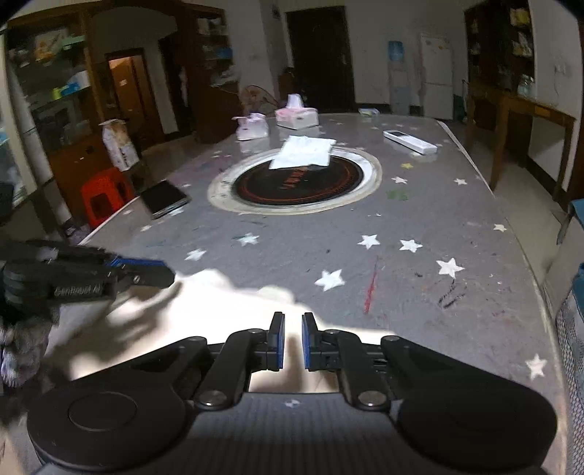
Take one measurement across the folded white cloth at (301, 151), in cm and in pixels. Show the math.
Actual size ≈ 11.8 cm
Edge pixels: (277, 152), (332, 150)
Size in the image = √((332 − 277)² + (152 − 150)²) = 55 px
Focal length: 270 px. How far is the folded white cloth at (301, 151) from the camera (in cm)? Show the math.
Depth = focal length × actual size / size in the image = 270 × 11.8 / 55 = 57.9 cm
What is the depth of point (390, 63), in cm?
339.7
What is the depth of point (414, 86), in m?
3.475
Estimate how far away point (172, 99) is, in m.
3.802
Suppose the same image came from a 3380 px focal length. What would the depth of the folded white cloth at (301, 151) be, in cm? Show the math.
Depth = focal length × actual size / size in the image = 3380 × 11.8 / 55 = 725.2 cm
